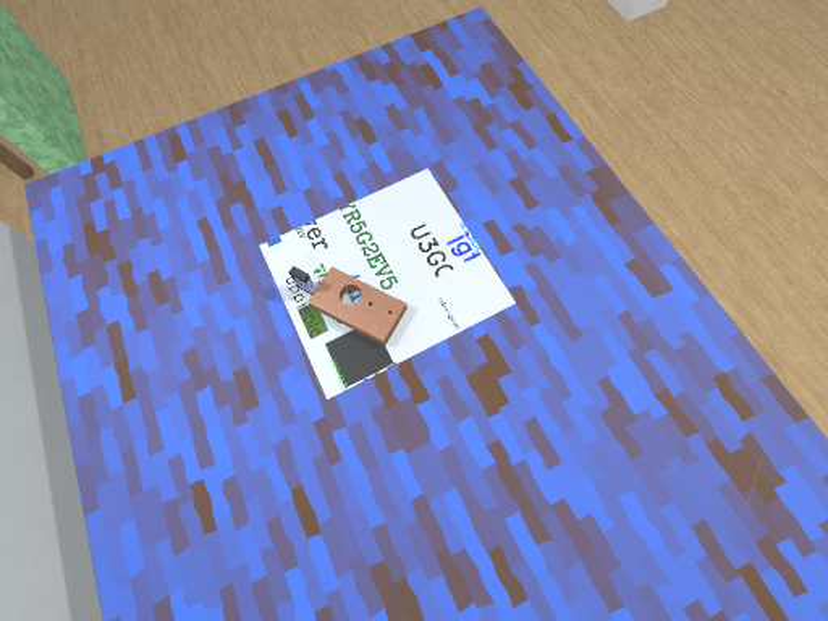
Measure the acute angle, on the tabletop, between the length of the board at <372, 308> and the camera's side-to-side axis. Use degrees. 29
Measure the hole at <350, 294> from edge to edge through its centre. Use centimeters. 3.1
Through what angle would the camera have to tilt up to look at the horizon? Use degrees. 68
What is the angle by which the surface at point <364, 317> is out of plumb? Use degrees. 90
